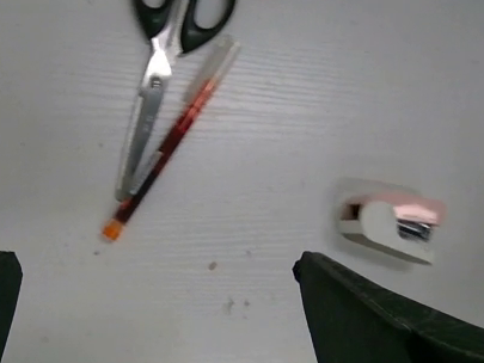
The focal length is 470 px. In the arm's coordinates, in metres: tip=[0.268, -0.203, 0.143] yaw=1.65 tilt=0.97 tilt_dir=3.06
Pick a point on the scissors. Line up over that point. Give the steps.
Scissors: at (171, 30)
Spot straight below the gripper: (117, 252)
Error right in the image ≈ 0.029 m
Error up in the image ≈ 0.131 m
Image right, in the arm's axes = (cos(yaw), sin(yaw)) = (cos(1.65), sin(1.65)) = (-0.079, 0.997)
Image up, in the arm's axes = (-sin(yaw), cos(yaw)) = (-0.997, -0.079)
Move = error right × image right + error up × image up = 0.029 × (-0.079, 0.997) + 0.131 × (-0.997, -0.079) = (-0.133, 0.019) m
New position = tip + move = (0.268, -0.203) + (-0.133, 0.019) = (0.135, -0.184) m
Distance to move = √((-0.133)² + 0.019²) = 0.134 m
Lined up before moving (within 0.02 m)? 0.134 ≥ 0.02, so no
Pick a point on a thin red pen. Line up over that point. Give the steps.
Thin red pen: at (222, 57)
Spot straight below the gripper: (117, 252)
Error right in the image ≈ 0.063 m
Error up in the image ≈ 0.119 m
Image right, in the arm's axes = (cos(yaw), sin(yaw)) = (cos(1.65), sin(1.65)) = (-0.079, 0.997)
Image up, in the arm's axes = (-sin(yaw), cos(yaw)) = (-0.997, -0.079)
Move = error right × image right + error up × image up = 0.063 × (-0.079, 0.997) + 0.119 × (-0.997, -0.079) = (-0.124, 0.053) m
New position = tip + move = (0.268, -0.203) + (-0.124, 0.053) = (0.144, -0.150) m
Distance to move = √((-0.124)² + 0.053²) = 0.135 m
Lined up before moving (within 0.02 m)? 0.135 ≥ 0.02, so no
